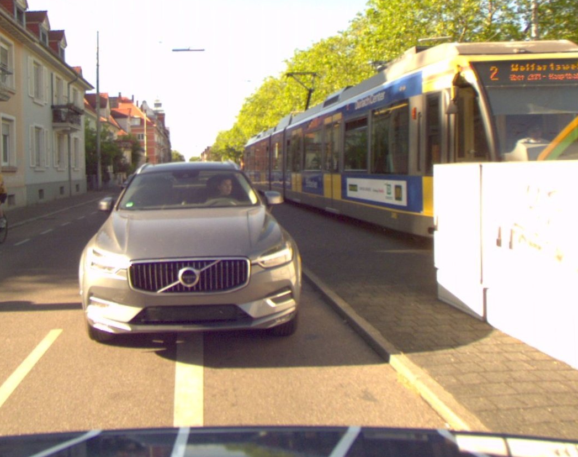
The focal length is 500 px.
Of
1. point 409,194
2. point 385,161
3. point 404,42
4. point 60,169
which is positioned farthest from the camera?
point 404,42

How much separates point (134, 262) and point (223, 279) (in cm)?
73

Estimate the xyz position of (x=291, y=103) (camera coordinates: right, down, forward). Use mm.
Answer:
(-158, -14822, 59537)

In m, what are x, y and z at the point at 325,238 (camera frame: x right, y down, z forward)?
(0.66, 0.18, 11.30)

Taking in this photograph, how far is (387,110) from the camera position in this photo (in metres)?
9.48

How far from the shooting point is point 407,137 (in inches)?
352

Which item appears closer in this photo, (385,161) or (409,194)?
(409,194)

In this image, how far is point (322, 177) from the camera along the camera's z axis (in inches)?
561

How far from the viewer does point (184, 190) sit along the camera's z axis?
216 inches

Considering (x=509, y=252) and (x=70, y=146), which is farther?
(x=70, y=146)

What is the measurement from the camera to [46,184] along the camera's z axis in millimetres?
23035

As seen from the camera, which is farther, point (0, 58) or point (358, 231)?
point (0, 58)

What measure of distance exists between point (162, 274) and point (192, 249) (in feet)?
1.33

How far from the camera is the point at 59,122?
24.6 meters

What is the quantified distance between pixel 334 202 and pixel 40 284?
761 cm

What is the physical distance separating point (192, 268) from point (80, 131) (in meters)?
26.6

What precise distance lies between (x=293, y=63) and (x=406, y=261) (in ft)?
182

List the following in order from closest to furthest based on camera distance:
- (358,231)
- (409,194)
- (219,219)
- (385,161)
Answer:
(219,219)
(409,194)
(385,161)
(358,231)

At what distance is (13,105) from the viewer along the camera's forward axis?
1839 cm

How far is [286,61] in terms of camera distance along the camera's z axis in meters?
60.1

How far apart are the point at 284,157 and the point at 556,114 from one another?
488 inches

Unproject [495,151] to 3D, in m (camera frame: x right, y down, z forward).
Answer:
(3.24, -1.31, 9.01)

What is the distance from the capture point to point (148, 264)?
3819mm
